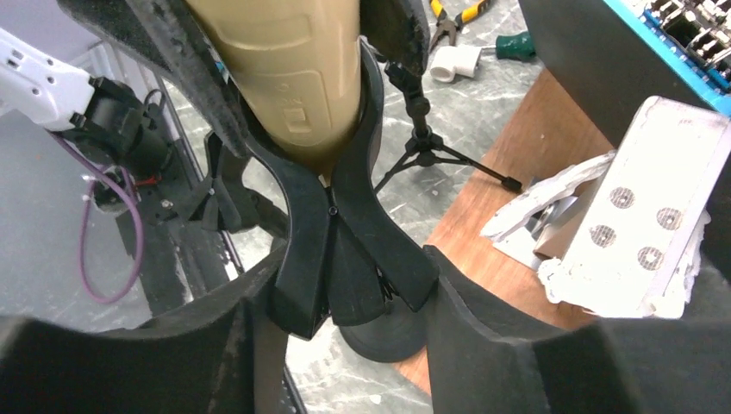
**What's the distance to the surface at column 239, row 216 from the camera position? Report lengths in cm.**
Around 25cm.

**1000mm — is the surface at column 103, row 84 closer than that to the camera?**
Yes.

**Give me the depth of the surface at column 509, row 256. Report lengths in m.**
Around 0.41m.

